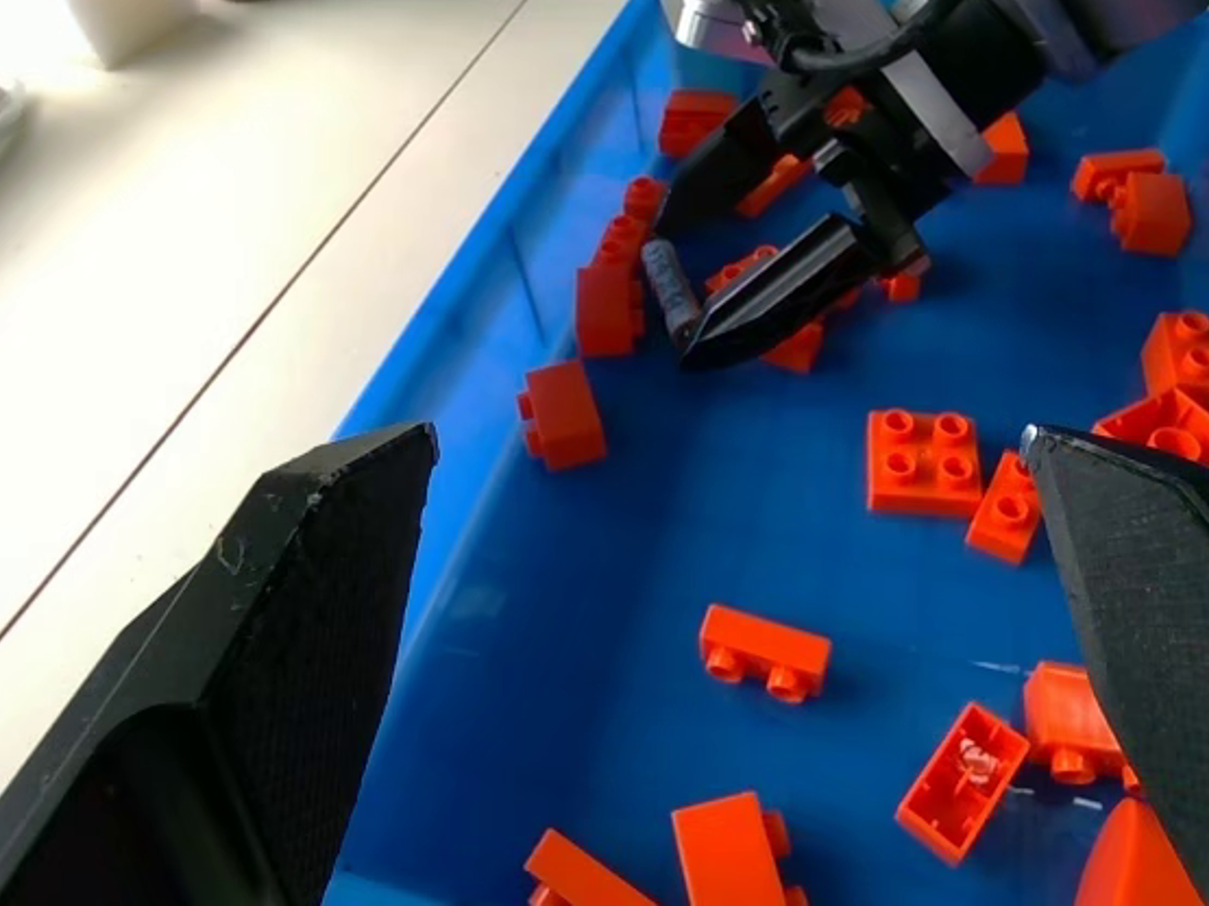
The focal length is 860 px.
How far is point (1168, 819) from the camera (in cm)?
7.3
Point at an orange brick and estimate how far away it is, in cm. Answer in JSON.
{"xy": [922, 458], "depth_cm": 23.8}
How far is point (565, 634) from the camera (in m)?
0.219
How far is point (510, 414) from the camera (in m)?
0.259
